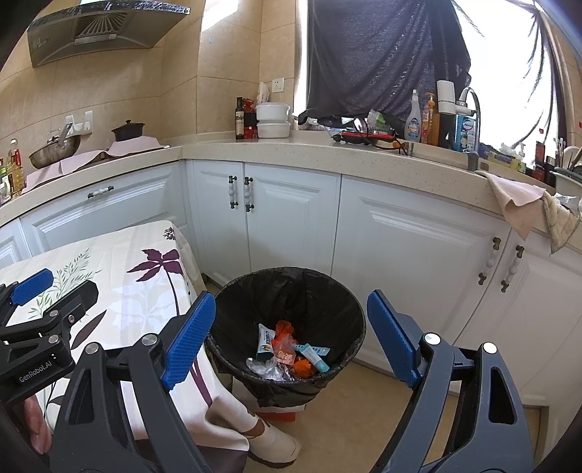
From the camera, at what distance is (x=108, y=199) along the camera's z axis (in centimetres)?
65.3

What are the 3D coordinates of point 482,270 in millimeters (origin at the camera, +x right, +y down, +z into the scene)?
(442, 83, 374)

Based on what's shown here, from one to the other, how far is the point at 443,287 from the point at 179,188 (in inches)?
41.83

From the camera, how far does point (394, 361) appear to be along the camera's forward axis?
75 mm

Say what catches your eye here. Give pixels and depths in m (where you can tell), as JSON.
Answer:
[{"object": "collected trash", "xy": [287, 353], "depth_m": 0.396}, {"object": "faucet", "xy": [469, 106]}, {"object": "spray bottle", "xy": [413, 116], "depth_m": 0.797}, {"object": "beige towel", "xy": [520, 203]}, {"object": "white cabinet doors", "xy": [291, 218], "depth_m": 0.664}, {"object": "black-lined trash bin", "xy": [291, 280], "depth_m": 0.473}]

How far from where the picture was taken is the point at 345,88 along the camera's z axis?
37.99 inches

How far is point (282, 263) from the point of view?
29.78 inches

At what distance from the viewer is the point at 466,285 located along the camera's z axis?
0.409m

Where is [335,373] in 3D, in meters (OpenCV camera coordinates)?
(0.058, 0.183, 0.253)

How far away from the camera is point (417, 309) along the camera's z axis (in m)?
0.512

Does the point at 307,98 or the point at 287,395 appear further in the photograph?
the point at 307,98

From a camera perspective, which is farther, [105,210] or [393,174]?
[105,210]

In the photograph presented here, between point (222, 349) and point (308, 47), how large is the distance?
1.463m

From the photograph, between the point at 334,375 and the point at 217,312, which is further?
the point at 217,312

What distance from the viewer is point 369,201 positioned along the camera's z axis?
50.4cm

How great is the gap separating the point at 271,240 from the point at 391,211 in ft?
1.331

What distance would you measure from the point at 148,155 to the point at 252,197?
49.0 centimetres

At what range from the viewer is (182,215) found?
98.4 cm
